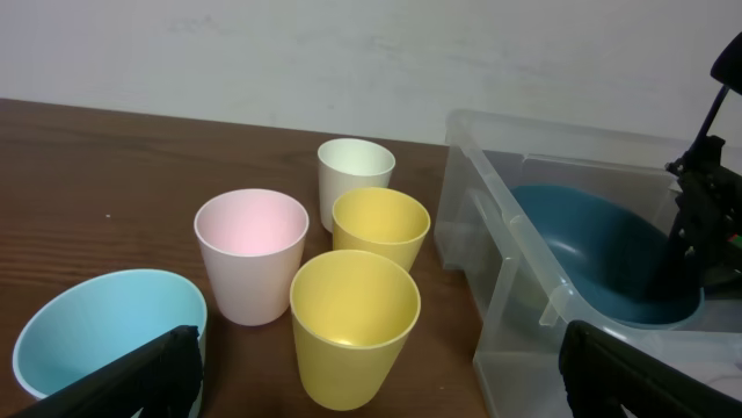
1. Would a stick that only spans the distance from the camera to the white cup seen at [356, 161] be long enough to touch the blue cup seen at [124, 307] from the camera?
yes
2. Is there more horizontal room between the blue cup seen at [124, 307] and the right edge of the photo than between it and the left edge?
yes
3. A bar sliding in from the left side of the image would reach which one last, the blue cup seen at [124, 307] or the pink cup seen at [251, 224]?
the pink cup
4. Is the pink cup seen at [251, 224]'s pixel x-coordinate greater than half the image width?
no
